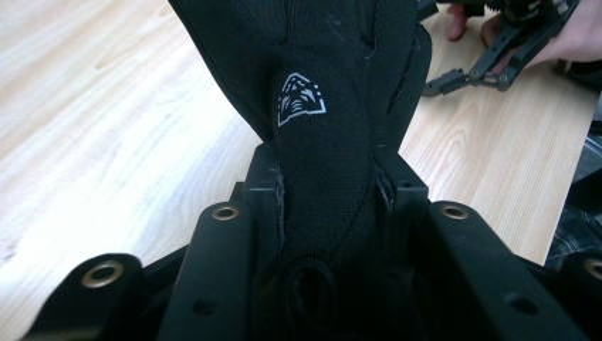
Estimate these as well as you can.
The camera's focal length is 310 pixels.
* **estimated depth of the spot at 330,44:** 4.0 inches
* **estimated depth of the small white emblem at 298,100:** 3.8 inches
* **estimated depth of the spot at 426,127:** 11.6 inches
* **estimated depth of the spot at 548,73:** 13.5 inches
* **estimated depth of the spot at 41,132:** 9.5 inches
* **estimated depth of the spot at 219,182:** 9.8 inches
